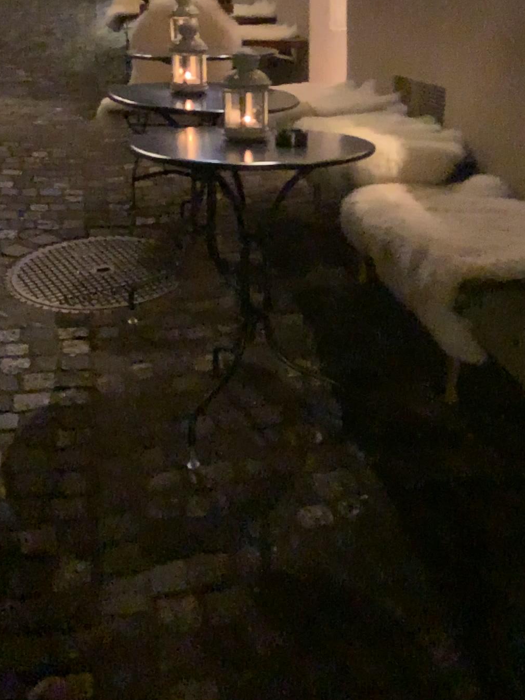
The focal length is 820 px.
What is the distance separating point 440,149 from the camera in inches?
97.0

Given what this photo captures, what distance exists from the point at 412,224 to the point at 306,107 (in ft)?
4.46

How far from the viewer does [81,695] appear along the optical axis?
152 centimetres

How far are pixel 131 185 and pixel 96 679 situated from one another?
2959 mm

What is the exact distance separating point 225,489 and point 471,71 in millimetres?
1440

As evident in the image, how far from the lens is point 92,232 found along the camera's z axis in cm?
360

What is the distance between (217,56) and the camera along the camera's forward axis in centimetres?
310

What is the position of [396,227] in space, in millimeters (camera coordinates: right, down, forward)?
(336, -305, 2037)

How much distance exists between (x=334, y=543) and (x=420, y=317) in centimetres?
55

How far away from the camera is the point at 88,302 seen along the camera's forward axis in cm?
298

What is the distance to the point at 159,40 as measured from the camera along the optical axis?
12.4ft

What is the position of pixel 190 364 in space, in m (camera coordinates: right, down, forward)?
(-0.22, 0.04, 2.57)

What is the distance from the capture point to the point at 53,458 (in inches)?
84.4

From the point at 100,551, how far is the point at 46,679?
0.36 meters

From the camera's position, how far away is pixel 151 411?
2339mm

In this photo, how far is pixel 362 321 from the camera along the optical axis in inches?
107

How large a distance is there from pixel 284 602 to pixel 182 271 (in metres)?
1.78

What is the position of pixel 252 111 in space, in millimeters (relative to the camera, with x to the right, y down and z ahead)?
(-24, -579, 1977)
